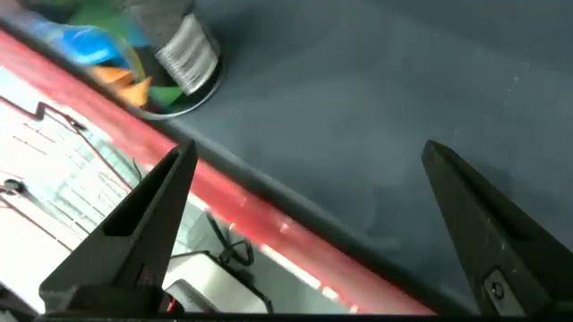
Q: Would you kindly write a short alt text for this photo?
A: A robot gripper's view over a dark flat surface, with a container holding colourful items near the top left.
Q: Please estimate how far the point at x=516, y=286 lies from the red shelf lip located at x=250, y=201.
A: about 111 millimetres
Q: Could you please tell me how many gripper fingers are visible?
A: There are two gripper fingers visible.
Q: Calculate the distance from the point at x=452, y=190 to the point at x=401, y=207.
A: about 42 millimetres
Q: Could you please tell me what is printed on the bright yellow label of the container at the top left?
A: The label on that container is actually whitish with dark markings rather than bright yellow, and its print is too blurry to read.
